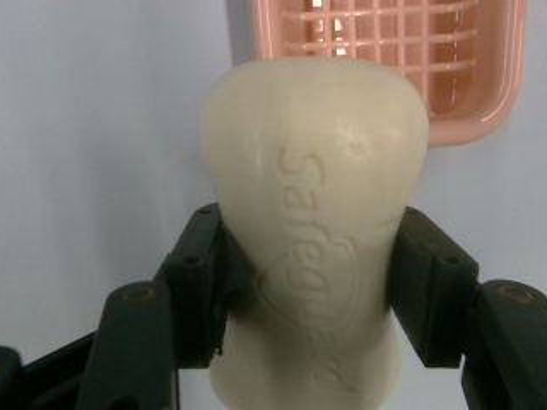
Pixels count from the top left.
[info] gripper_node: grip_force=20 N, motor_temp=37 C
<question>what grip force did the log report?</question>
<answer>the log reported a grip force of 20 N.</answer>
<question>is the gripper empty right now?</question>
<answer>no, it's holding a cream bar of soap.</answer>
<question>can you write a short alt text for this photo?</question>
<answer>a black gripper holds a cream safeguard soap bar near a peach plastic basket on a pale surface.</answer>
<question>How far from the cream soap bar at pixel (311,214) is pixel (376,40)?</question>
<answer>I get 10.1 cm.</answer>
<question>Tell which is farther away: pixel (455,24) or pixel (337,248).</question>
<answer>Pixel (455,24) is further.</answer>
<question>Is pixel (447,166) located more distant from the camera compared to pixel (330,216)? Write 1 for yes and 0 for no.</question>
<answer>1</answer>
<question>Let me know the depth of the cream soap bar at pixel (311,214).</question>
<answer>The cream soap bar at pixel (311,214) sits about 7.6 cm away.</answer>
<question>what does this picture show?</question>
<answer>it shows a cream bar of soap with safeguard stamped on it, held between two black gripper fingers, with part of a peach-coloured plastic basket behind it on a pale surface.</answer>
